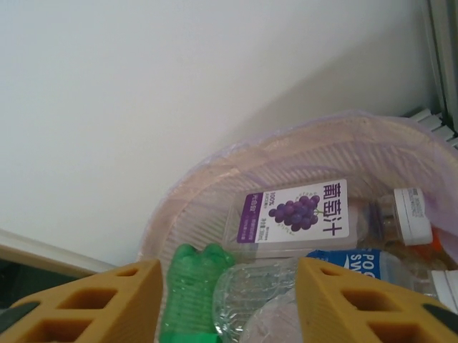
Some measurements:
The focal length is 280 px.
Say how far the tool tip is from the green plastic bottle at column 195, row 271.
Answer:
About 16.0 cm from the green plastic bottle at column 195, row 271.
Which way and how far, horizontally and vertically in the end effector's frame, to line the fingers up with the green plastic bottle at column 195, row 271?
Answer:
The sideways and vertical offset from the gripper's axis to the green plastic bottle at column 195, row 271 is 3.0 cm left and 11.4 cm down.
